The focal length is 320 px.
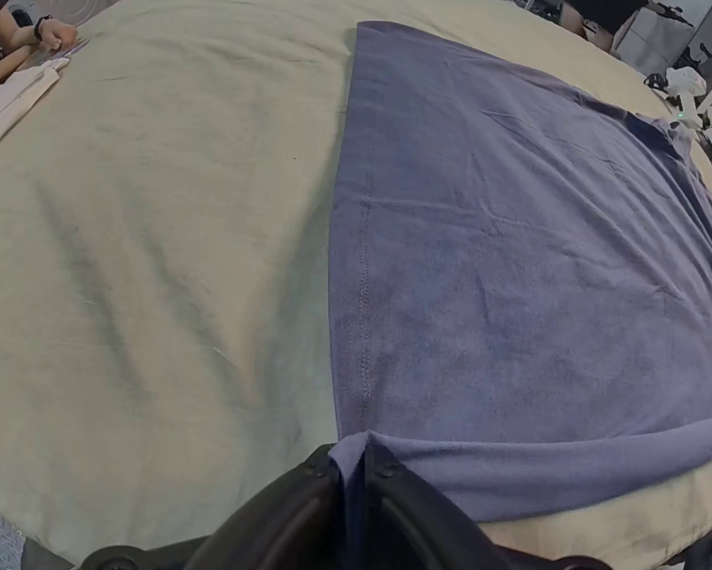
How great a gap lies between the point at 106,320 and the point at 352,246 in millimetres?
136

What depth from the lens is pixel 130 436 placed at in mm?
112

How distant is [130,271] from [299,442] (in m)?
0.126

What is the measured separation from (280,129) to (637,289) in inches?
11.24

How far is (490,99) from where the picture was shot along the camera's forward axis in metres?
0.255

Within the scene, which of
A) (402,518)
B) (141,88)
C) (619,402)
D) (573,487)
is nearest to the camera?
(402,518)

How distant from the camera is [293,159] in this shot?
18.9 centimetres

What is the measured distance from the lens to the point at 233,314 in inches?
5.61

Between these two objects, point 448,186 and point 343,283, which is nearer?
point 343,283

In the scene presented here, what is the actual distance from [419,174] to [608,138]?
0.975 ft

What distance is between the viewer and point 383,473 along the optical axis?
0.263ft

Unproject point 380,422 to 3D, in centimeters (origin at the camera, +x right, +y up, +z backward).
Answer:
(1.1, -5.9, -12.9)

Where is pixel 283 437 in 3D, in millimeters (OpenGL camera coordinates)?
(-31, -64, -122)

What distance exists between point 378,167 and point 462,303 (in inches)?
3.84

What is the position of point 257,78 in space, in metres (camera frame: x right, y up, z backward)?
(-0.084, 0.180, -0.232)

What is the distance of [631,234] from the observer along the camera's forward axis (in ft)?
0.679

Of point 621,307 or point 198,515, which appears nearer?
point 198,515

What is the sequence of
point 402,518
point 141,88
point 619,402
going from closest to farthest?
point 402,518 → point 619,402 → point 141,88

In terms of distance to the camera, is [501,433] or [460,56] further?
[460,56]

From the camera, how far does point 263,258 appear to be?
0.514 ft

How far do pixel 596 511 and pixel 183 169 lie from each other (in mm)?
330

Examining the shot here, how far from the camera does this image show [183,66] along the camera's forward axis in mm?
242

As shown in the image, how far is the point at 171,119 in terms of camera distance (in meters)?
0.203
